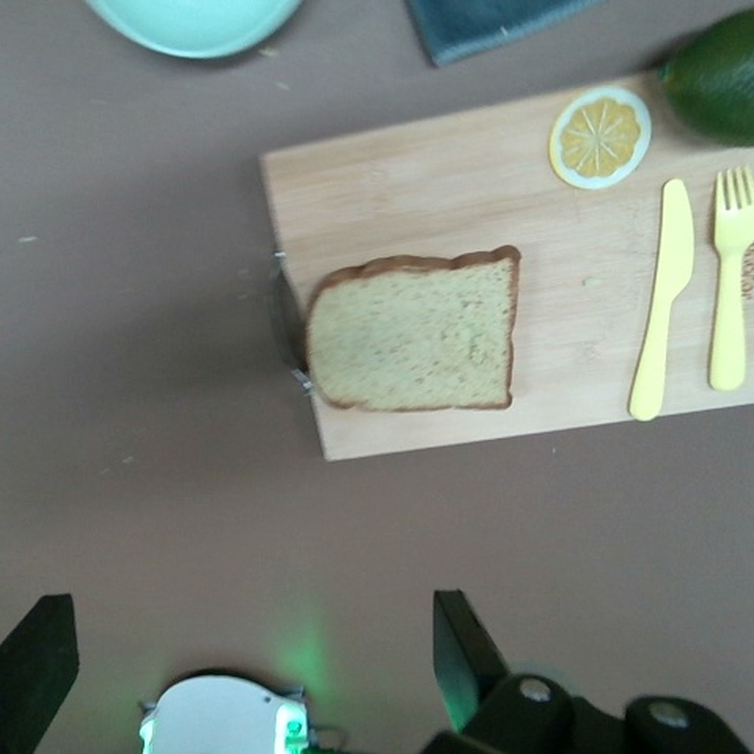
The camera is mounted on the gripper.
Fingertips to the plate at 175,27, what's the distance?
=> The distance from the fingertips to the plate at 175,27 is 0.316 m.
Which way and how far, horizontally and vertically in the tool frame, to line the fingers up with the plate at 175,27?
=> Aligning the claw with the plate at 175,27 in the tool frame takes 0.055 m to the left and 0.235 m up.
